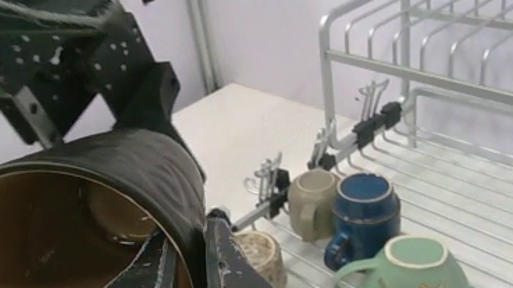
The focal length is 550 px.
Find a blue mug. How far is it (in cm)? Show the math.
Pixel: (367, 203)
Edge pixels: (333, 218), (399, 230)
Size in the image = √((399 − 333)² + (230 − 218)²) = 67 px
Real size ≈ 6.0 cm
Depth = focal length × real size / size in the image = 550 × 6.0 / 67 = 49.3 cm
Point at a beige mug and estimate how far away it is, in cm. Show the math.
Pixel: (312, 189)
Edge pixels: (307, 241), (315, 169)
Size in the image = √((315 − 307)² + (241 − 169)²) = 72 px
Real size ≈ 7.8 cm
Depth = focal length × real size / size in the image = 550 × 7.8 / 72 = 59.6 cm
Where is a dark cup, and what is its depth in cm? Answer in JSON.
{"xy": [39, 231], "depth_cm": 16.9}
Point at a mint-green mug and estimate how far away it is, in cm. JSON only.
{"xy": [413, 273], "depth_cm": 43.3}
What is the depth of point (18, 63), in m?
0.254
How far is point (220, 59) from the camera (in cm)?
105.2
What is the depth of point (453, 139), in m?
0.728
